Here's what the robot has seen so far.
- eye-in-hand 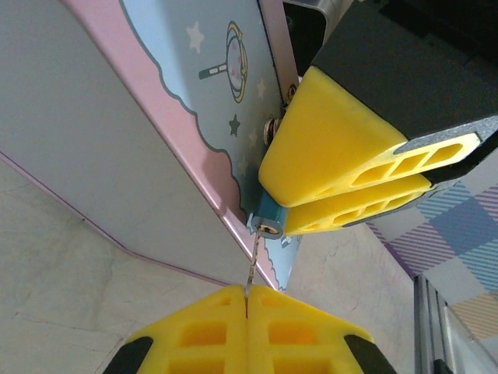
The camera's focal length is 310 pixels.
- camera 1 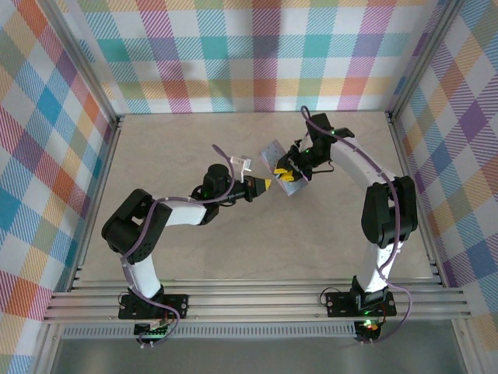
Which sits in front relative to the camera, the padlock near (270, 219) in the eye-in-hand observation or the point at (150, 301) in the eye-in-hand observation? the padlock near (270, 219) in the eye-in-hand observation
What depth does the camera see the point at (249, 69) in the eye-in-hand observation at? 0.099m
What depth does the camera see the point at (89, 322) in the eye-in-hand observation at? 0.179m
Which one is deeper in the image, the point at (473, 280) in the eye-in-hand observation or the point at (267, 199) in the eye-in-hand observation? the point at (473, 280) in the eye-in-hand observation
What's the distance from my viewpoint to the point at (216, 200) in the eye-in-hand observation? 0.097m
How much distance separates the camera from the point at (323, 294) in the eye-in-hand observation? 0.352m
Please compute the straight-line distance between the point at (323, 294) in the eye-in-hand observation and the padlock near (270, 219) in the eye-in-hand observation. 0.293m
